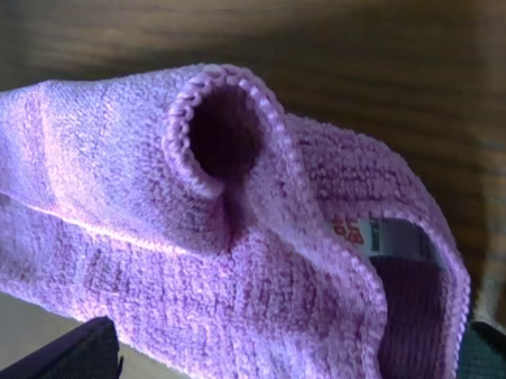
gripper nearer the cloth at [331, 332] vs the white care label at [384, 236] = cloth
